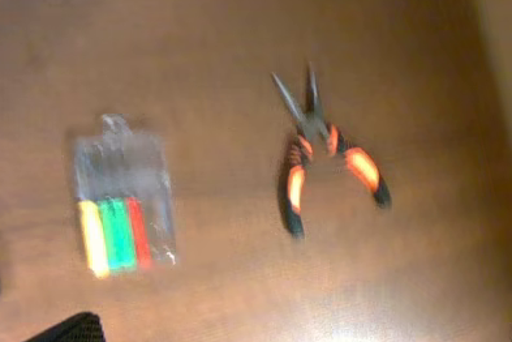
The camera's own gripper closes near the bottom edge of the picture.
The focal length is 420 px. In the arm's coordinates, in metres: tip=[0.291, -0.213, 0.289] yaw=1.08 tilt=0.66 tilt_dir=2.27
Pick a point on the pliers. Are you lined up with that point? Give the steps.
Pliers: at (313, 127)
Where the gripper would land if lowered straight down: (214, 276)
Error right in the image: about 0.088 m
Error up in the image: about 0.143 m
Image right, in the arm's axes = (cos(yaw), sin(yaw)) = (cos(1.08), sin(1.08)) = (0.471, 0.882)
Image up, in the arm's axes = (-sin(yaw), cos(yaw)) = (-0.882, 0.471)
Move = error right * image right + error up * image up = 0.088 * (0.471, 0.882) + 0.143 * (-0.882, 0.471) = (-0.085, 0.145) m
New position = tip + move = (0.291, -0.213) + (-0.085, 0.145) = (0.206, -0.068) m
Length of the move = sqrt((-0.085)^2 + 0.145^2) = 0.168 m
Lined up (within 0.02 m)? 0.168 >= 0.02, so no
